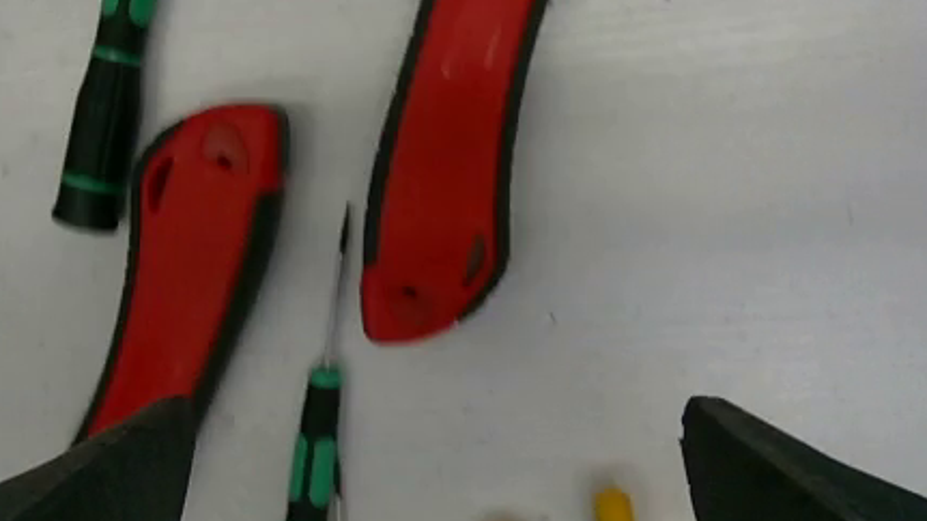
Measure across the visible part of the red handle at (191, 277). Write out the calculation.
Actual span ≈ 3.4 cm
Edges: (130, 264), (254, 292)
Span in the image = √((254 - 130)² + (292 - 264)²) = 127 px
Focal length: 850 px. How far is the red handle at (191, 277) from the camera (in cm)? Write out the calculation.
Distance = focal length · actual span / span in the image = 850 · 3.4 / 127 = 22.8 cm
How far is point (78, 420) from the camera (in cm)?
26.3
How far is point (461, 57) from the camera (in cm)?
21.4
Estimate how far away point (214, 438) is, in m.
0.26
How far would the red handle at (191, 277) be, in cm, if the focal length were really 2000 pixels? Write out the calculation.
Distance = focal length · actual span / span in the image = 2000 · 3.4 / 127 = 53.5 cm
